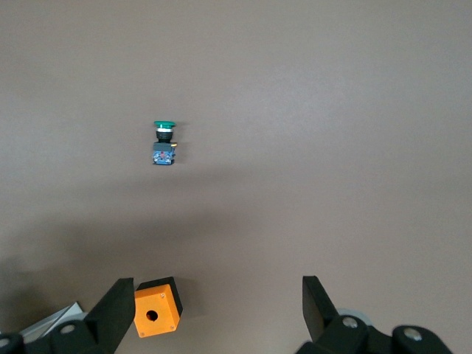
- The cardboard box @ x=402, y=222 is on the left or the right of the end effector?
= can't see any cardboard box
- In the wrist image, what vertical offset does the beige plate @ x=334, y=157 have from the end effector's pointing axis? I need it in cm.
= no beige plate in view
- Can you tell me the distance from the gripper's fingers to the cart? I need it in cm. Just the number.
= no cart in this image
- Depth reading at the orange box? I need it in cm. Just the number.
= 51.9
